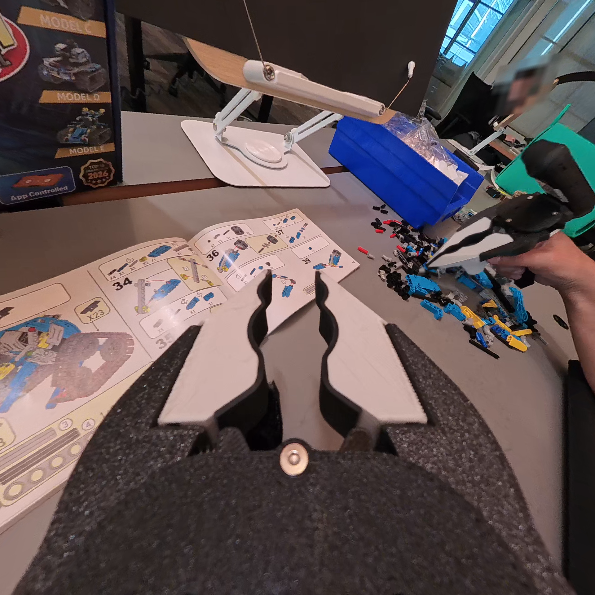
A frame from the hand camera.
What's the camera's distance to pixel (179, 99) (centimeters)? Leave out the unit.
184.8
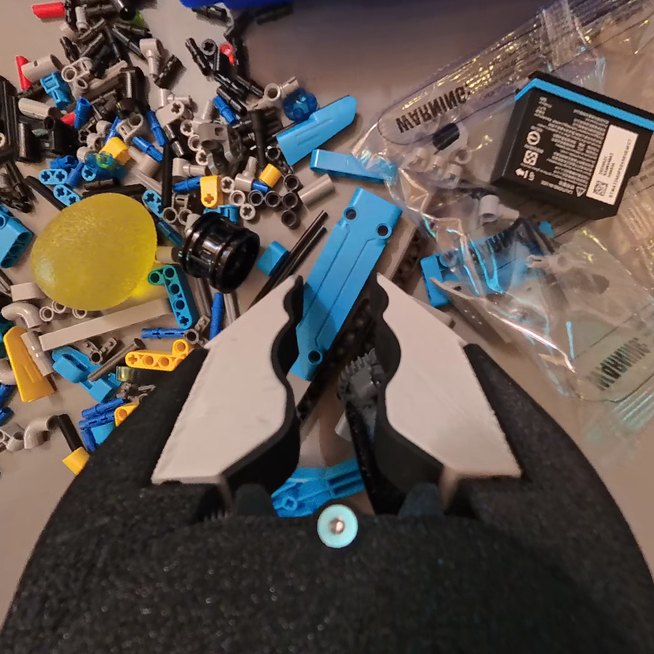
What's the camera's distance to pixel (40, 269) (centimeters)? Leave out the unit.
14.0
